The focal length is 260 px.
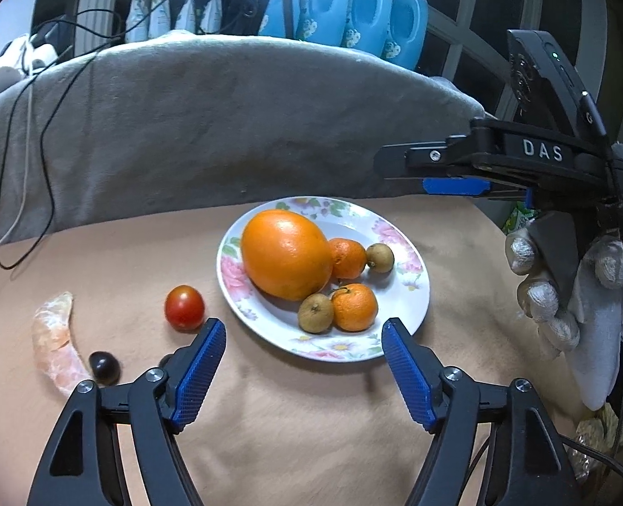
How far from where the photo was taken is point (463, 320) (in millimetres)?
221

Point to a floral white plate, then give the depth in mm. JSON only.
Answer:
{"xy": [410, 310], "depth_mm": 193}

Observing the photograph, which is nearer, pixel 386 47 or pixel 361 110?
pixel 361 110

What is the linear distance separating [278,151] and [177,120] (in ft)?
0.368

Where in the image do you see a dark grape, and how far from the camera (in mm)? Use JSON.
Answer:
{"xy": [103, 367], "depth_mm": 120}

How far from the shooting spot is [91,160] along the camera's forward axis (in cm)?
18.1

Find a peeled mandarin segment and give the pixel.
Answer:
[53, 343]

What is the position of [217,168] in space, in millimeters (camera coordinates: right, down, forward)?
(-97, -89, 253)

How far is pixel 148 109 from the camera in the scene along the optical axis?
0.178 m

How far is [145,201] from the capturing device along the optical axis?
242mm

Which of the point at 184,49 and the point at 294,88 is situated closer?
the point at 184,49

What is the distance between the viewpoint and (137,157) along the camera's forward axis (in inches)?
8.06

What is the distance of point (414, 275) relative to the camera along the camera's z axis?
8.66 inches

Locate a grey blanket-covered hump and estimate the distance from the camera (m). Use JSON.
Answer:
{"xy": [223, 140], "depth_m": 0.233}

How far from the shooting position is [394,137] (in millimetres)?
301

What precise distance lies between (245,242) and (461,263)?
0.254m

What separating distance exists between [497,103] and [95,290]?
2.122m

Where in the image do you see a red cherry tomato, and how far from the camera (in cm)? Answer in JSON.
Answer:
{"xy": [185, 308], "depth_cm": 16.3}

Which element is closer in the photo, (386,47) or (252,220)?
(252,220)

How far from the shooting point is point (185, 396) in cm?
6.6

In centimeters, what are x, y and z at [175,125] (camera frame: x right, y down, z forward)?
(-12.6, -12.0, 20.1)

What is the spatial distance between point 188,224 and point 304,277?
0.154 m
